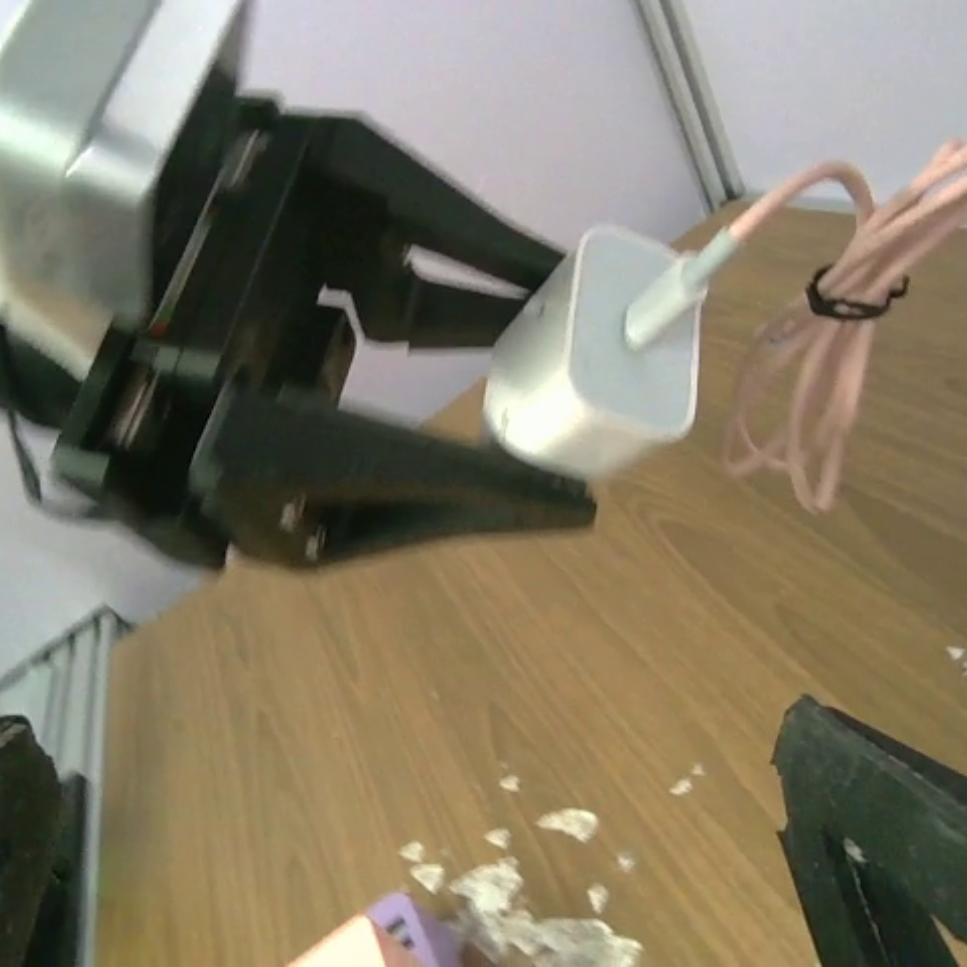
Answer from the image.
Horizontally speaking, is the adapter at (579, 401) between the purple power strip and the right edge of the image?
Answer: yes
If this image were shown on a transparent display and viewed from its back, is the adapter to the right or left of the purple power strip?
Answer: left
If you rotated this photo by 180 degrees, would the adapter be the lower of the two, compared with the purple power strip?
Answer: yes
